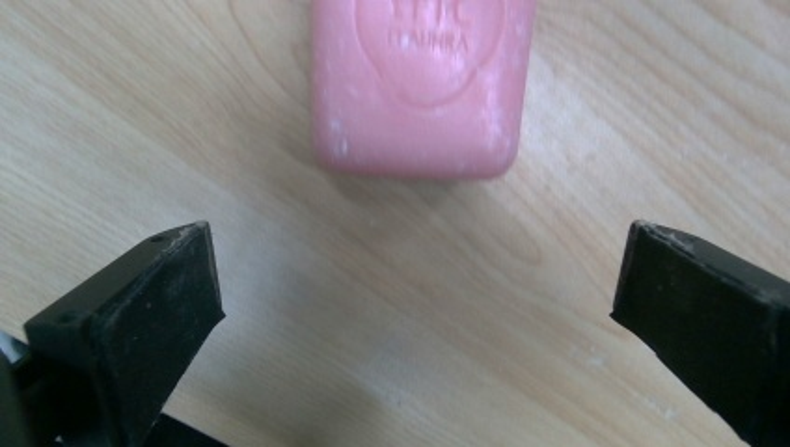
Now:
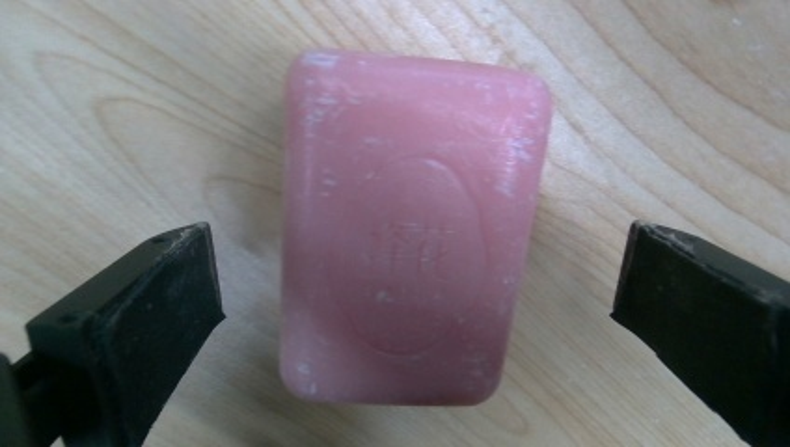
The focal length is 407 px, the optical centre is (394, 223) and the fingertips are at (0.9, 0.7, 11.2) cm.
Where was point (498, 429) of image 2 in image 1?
[511, 256]
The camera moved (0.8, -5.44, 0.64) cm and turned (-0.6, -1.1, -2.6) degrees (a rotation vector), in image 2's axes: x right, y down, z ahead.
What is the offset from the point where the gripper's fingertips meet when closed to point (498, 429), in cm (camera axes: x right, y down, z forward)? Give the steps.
In image 1: (511, 256)
Lens distortion: small
Corrected for the turn = (511, 256) rotated by (0.6, 1.1, 2.6) degrees = (518, 257)
Shift in y = 257 - 429 = -172 px
Pixels from centre = 257 - 223 = 34 px
Depth = (focal length * move down - pixels from centre * move ahead) / shift = (407 * (-5.44) - 34 * 0.64) / (-172) = (-2214.08 - 21.76) / (-172) = -2235.84 / (-172) = 13.0 cm
Right of the camera = (x - centre x) * depth / focal length = (498 - 394) * 13.0 / 407 = 3.3 cm
Down from the camera = (y - centre y) * depth / focal length = (429 - 223) * 13.0 / 407 = 6.6 cm
From the fingertips = (right, down, depth) - fingertips = (3.3, 6.6, 13.0) - (0.9, 0.7, 11.2) = (2.4, 5.9, 1.8) cm
Would closing now pinch that exact spot? no
